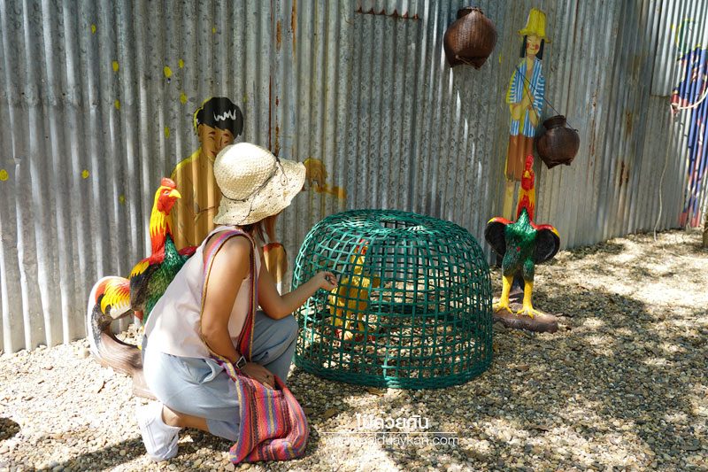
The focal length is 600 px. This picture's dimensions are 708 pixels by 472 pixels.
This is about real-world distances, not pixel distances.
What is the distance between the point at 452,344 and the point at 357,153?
6.94ft

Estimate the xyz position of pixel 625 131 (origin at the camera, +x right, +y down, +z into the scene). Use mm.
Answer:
(3418, -1316, 7535)

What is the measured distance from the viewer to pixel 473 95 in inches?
228

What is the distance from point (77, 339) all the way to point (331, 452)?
2.07m

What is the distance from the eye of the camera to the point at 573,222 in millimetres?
7172

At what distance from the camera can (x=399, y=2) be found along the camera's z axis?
5.07 meters

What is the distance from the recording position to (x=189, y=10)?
4.00 m

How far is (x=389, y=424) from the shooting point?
313cm

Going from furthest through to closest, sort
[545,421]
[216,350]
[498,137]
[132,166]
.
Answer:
1. [498,137]
2. [132,166]
3. [545,421]
4. [216,350]

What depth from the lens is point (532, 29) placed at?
601 cm

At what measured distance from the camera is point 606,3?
6.79m

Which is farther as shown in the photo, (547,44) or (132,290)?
(547,44)

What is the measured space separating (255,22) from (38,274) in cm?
224

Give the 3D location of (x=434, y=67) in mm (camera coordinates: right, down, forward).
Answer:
(736, -1529, 5438)

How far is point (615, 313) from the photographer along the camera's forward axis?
5.02m

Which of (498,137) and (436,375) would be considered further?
(498,137)

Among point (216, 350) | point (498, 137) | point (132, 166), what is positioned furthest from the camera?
point (498, 137)

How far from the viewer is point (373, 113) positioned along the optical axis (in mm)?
5113

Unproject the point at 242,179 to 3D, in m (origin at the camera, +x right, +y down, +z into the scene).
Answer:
(-0.51, -0.26, 2.74)

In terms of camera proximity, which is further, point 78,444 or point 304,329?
point 304,329

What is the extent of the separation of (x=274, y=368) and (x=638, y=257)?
17.9 feet

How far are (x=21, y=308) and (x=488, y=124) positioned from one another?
14.4 ft

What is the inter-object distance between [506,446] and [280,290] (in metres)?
2.39
